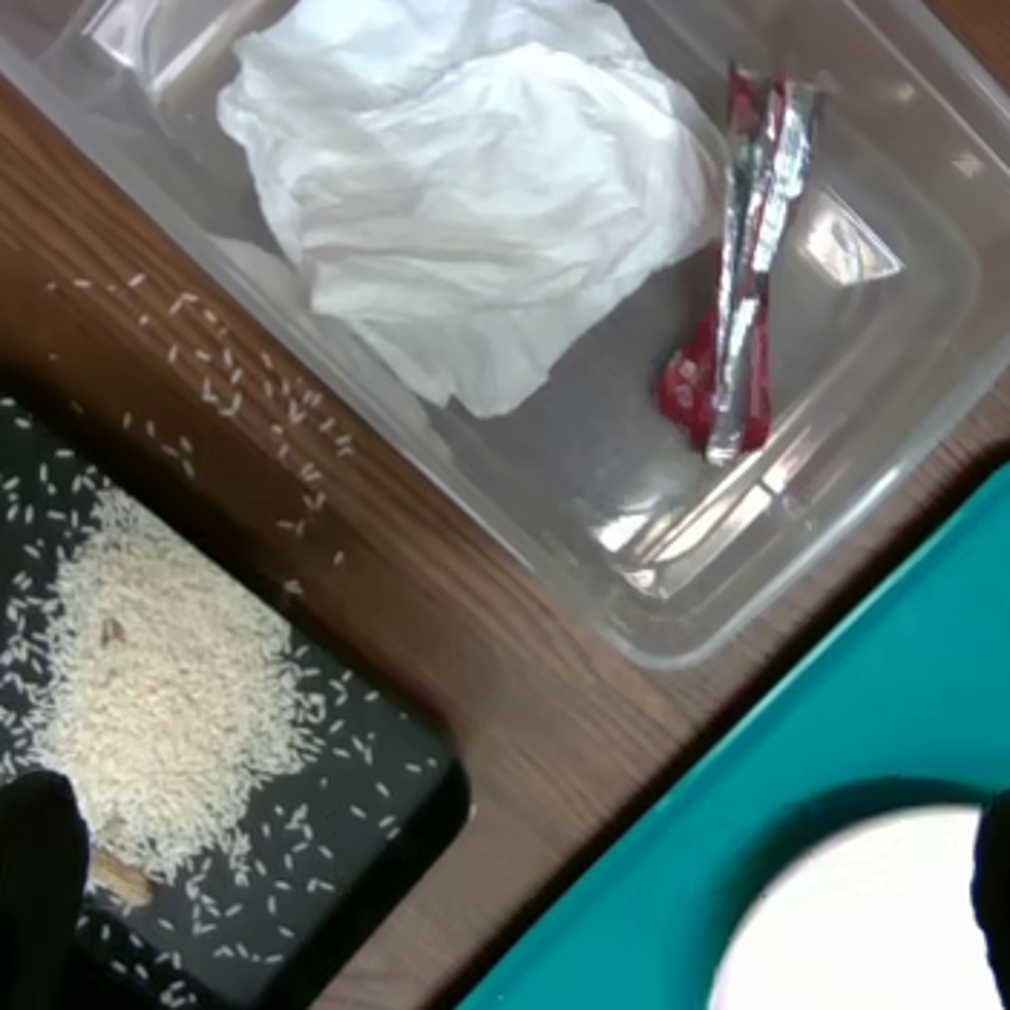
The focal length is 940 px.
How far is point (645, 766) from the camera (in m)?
0.376
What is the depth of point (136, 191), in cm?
25.2
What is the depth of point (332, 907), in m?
0.376
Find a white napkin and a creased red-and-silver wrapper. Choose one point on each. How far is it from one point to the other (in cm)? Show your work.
White napkin: at (484, 156), depth ≈ 31.7 cm
Creased red-and-silver wrapper: at (715, 381), depth ≈ 32.3 cm
Gap in the image plane ≈ 10.9 cm
Depth gap = 32.3 - 31.7 = 0.6 cm
Distance = √(gap in the image plane² + depth gap²) = √(10.9² + 0.6²) = 10.9 cm
